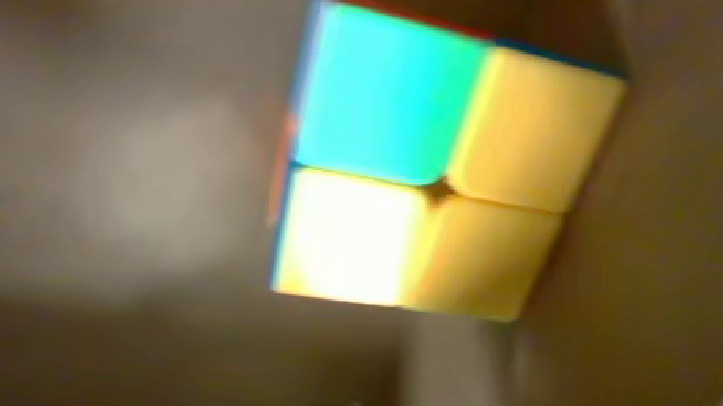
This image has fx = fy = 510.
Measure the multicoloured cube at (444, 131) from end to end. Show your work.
Real span ≈ 5.3 cm
Edge pixels: (395, 305), (473, 34)
Apparent span = √((473 − 395)² + (305 − 34)²) = 282 px
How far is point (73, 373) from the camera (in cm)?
16.0
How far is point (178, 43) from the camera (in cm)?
11.9
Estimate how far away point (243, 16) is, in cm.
11.7
